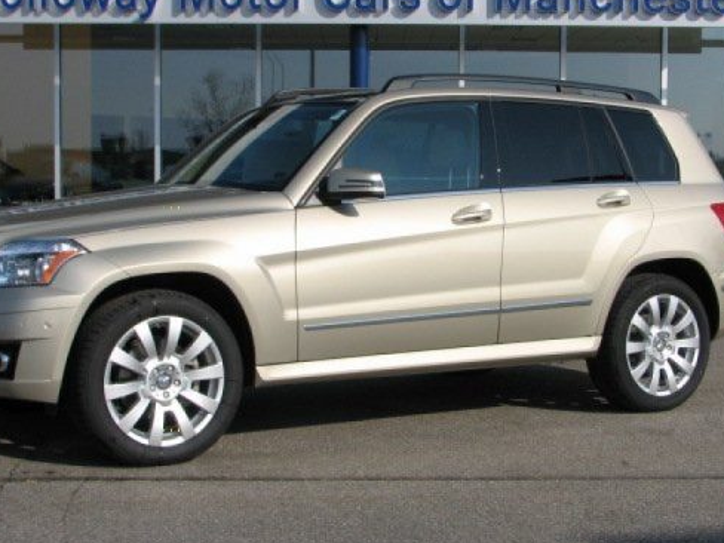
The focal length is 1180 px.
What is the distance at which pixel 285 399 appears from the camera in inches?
282

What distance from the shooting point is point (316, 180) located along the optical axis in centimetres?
575

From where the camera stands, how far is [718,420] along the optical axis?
21.7 ft

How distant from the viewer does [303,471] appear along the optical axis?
17.8 ft

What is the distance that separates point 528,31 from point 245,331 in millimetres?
12779

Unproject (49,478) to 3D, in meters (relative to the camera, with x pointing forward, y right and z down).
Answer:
(5.25, -1.40, 0.93)

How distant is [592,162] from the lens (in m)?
6.69

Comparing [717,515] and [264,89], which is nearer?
[717,515]

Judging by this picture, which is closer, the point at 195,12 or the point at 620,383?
the point at 620,383

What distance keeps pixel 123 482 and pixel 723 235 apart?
3.79 metres

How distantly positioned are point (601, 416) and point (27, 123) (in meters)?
12.9

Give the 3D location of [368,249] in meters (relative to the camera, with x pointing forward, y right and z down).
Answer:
(5.76, 0.03, -0.11)

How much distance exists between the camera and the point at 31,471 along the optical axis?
5377mm

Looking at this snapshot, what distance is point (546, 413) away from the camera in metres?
6.77

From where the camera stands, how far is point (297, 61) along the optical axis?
57.8 feet

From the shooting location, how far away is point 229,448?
5849 mm

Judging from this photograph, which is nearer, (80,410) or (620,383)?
(80,410)

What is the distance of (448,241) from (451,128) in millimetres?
669

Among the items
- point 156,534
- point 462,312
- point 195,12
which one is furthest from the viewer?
point 195,12

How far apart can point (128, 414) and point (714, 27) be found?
13787mm

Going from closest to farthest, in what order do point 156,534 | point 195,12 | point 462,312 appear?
point 156,534 < point 462,312 < point 195,12

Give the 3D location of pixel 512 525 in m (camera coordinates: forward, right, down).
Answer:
(4.63, 0.59, 1.00)

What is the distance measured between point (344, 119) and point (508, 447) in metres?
1.85
